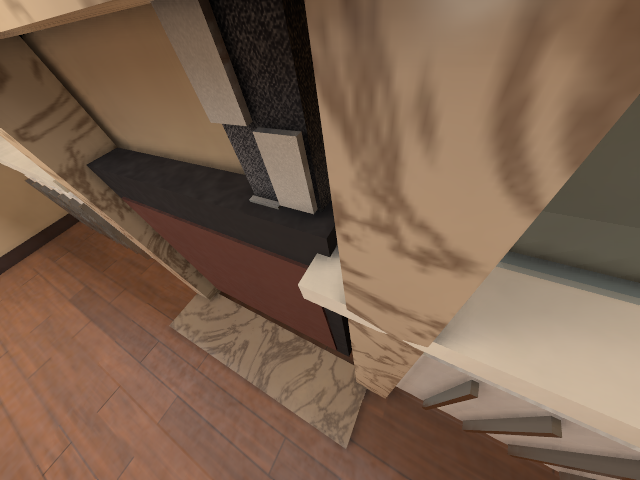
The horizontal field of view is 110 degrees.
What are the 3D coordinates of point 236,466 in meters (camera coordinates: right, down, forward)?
(-0.358, 0.971, 0.962)

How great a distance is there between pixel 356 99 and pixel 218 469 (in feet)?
4.693

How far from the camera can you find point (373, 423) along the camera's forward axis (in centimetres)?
98.6

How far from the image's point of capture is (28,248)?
208.0 cm

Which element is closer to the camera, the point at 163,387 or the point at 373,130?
the point at 373,130

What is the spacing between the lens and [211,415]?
3.582 ft

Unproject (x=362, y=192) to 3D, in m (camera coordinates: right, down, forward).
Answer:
(0.035, -0.039, 0.184)

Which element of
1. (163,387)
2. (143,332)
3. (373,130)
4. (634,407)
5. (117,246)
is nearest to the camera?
(373,130)

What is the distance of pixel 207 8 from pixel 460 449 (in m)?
1.451

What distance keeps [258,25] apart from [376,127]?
9.34 inches

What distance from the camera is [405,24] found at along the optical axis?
0.100 m

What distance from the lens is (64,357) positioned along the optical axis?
4.577 feet

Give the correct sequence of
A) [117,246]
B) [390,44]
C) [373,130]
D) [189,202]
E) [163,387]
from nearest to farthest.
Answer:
[390,44] < [373,130] < [189,202] < [163,387] < [117,246]

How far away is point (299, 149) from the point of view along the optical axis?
33.6 cm

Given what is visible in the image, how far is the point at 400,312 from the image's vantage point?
0.313 metres

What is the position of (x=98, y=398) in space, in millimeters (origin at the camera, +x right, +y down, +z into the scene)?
(-1200, 859, 1215)

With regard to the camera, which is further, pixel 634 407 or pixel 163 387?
pixel 163 387

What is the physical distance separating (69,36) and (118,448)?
160.5cm

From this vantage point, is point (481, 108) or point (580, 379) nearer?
point (481, 108)

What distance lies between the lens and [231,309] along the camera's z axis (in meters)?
1.410

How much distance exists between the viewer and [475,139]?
120 millimetres

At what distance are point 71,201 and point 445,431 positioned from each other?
2.245 meters

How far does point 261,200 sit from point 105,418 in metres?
1.537
